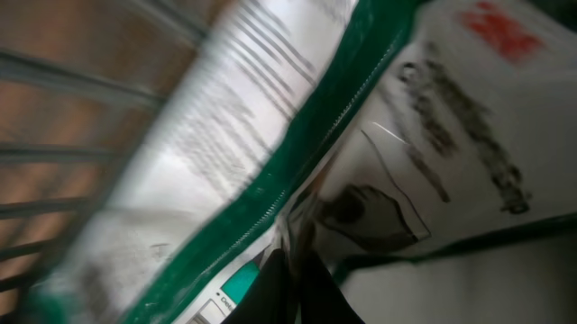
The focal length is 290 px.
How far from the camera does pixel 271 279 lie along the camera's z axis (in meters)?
0.07
